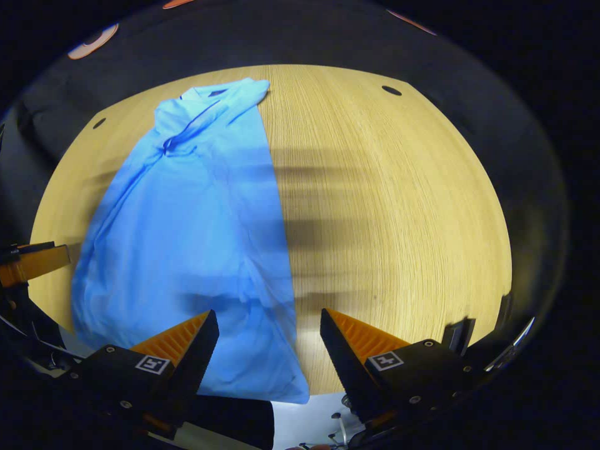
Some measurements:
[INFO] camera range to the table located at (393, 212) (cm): 21
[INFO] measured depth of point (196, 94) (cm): 29
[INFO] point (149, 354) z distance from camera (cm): 6
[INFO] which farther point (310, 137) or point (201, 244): point (310, 137)
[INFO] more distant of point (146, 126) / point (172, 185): point (146, 126)
